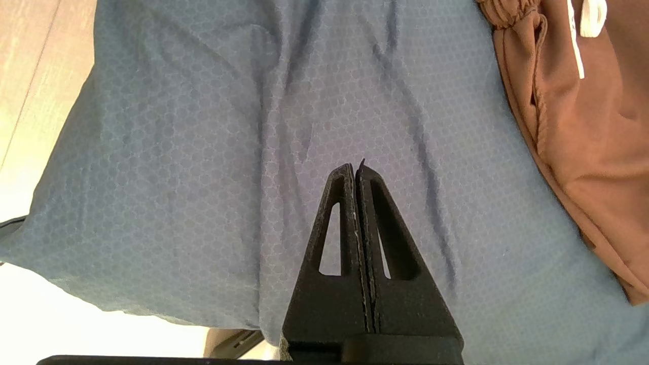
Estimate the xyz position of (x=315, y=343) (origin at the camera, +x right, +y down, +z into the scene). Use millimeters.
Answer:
(-2, 33, 69)

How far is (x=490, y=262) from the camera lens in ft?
0.89

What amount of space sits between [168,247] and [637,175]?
40.9cm

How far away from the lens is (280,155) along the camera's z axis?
0.671ft

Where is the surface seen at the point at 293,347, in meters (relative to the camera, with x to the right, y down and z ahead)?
(-0.006, 0.034, 0.069)

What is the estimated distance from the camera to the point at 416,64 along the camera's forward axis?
0.24 meters

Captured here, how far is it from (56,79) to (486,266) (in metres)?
0.86

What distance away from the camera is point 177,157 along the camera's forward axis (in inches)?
8.28

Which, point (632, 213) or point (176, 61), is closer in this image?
point (176, 61)

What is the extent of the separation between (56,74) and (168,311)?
2.328 feet

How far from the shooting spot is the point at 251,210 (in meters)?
0.21

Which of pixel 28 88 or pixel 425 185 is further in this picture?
pixel 28 88

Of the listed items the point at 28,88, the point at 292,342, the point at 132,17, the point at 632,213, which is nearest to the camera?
the point at 292,342

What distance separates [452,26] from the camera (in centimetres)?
26.0

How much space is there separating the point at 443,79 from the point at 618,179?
0.20m

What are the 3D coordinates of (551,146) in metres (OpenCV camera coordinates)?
(0.188, -0.033, 0.270)

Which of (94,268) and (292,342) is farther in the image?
(94,268)

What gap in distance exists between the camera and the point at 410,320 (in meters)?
0.07

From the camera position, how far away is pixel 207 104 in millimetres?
209

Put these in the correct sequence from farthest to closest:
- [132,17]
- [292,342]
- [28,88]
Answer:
[28,88]
[132,17]
[292,342]

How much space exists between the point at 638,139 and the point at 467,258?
0.21 metres

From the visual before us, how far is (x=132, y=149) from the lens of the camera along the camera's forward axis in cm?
21.1

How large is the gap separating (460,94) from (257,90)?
157 millimetres
